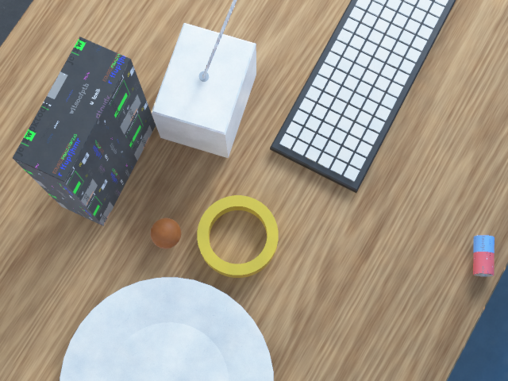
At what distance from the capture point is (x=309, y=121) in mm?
1128

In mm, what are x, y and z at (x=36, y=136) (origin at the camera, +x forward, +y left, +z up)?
(900, 232, 57)

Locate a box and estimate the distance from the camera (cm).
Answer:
(88,132), 90.1 cm

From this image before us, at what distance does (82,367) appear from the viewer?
1.06 meters

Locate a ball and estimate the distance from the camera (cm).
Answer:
(165, 233), 106.9 cm

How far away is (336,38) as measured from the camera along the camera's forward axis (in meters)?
1.16

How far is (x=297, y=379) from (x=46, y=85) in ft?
1.71

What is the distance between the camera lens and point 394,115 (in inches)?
44.57

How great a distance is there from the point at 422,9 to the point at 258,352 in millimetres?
521

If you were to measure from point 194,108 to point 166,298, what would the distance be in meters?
0.25

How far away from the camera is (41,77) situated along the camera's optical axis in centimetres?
116.4

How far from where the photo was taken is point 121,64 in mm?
920

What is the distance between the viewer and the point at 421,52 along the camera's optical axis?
3.786 ft

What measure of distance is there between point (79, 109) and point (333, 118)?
369 millimetres

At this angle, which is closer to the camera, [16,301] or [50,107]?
[50,107]

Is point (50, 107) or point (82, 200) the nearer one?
point (50, 107)

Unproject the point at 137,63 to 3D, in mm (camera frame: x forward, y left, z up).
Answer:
(1168, 161, 177)

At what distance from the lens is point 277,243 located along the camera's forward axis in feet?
3.54

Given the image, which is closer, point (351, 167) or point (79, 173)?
point (79, 173)
